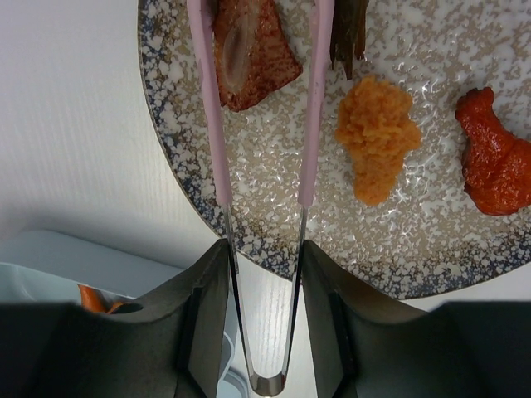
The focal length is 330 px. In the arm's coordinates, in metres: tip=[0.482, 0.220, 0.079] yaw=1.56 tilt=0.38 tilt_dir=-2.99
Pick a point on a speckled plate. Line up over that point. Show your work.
Speckled plate: pixel (274, 166)
Going straight down, the gripper lands at: (272, 188)
Offset right in the image ≈ 0.001 m
Offset up in the image ≈ 0.015 m
Image right, in the arm's axes = (cos(yaw), sin(yaw)) = (cos(1.56), sin(1.56)) = (0.011, 1.000)
Image up, in the arm's axes = (-sin(yaw), cos(yaw)) = (-1.000, 0.011)
Move = offset right · image right + offset up · image up = 0.001 · (0.011, 1.000) + 0.015 · (-1.000, 0.011) = (-0.015, 0.001) m
Goal = tip + move = (0.482, 0.220) + (-0.015, 0.001) = (0.467, 0.221) m
Length of the move = √((-0.015)² + 0.001²) = 0.015 m
Lined up before moving (within 0.02 m)? 0.015 < 0.02, so yes
